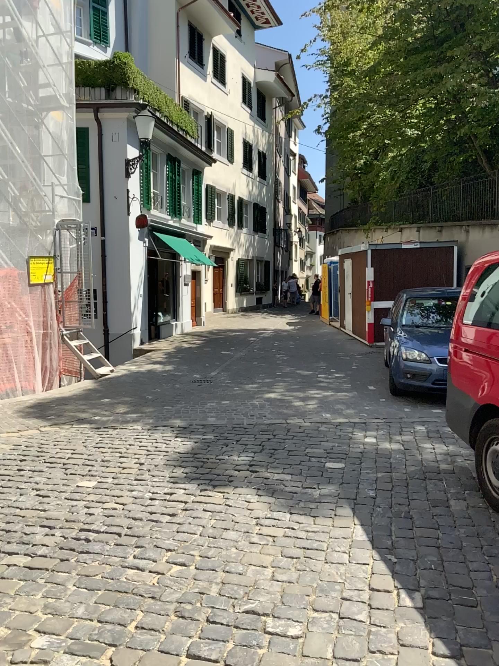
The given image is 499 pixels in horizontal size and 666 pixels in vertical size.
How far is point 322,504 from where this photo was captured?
13.1 feet

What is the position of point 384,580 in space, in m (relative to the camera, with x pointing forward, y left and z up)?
(2.91, -0.70, -1.31)

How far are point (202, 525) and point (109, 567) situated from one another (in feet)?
2.43

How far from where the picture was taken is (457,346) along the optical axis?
14.9 feet

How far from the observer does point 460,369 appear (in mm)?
4434

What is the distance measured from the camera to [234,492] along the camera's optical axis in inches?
165

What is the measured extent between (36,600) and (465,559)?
90.5 inches

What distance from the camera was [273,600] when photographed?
8.98ft

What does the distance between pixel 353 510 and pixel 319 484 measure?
1.72 feet

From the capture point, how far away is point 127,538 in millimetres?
3375

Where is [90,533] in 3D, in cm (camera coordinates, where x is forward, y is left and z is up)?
(344, 99, -125)

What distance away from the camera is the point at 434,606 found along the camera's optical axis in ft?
8.79

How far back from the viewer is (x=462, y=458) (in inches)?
193

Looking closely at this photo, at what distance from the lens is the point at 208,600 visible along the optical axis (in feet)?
8.92

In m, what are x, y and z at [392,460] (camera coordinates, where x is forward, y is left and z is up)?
(4.85, -1.24, -1.13)
